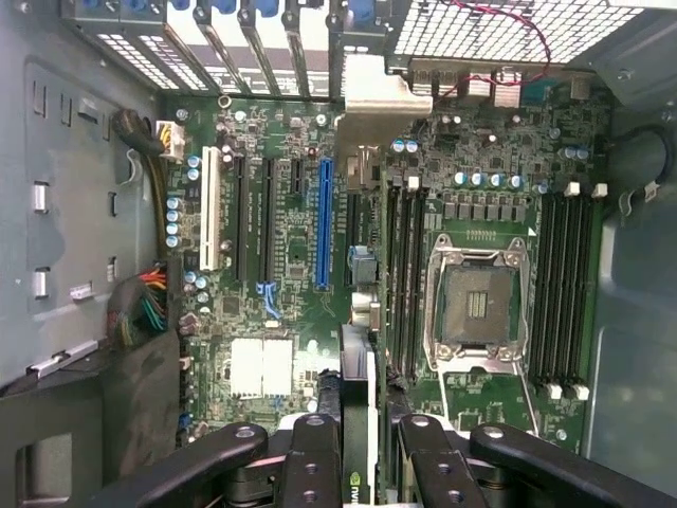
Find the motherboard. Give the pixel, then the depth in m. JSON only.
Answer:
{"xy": [287, 308], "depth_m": 0.309}

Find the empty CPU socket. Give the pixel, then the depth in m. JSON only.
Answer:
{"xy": [478, 308], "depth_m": 0.310}

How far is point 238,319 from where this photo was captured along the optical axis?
309 millimetres

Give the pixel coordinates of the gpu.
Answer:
(359, 348)

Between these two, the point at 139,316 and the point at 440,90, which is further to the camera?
the point at 440,90

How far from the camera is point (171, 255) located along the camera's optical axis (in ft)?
0.988

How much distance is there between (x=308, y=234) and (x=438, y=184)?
102mm

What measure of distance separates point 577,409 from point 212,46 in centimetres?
35.2

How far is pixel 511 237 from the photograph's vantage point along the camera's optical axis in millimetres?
307

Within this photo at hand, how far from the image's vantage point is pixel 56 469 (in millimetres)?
182

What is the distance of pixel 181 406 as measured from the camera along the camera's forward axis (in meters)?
0.303

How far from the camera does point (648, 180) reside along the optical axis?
266mm

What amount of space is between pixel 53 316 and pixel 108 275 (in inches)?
2.03

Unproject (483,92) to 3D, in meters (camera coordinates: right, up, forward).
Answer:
(0.096, 0.109, 0.271)

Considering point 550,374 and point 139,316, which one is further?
point 550,374

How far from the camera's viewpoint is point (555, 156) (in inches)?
11.95

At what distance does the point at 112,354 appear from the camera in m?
0.221

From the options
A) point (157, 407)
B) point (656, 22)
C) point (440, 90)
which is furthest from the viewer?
point (440, 90)

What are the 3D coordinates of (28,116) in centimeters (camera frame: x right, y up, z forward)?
(-13.1, 6.0, 17.4)
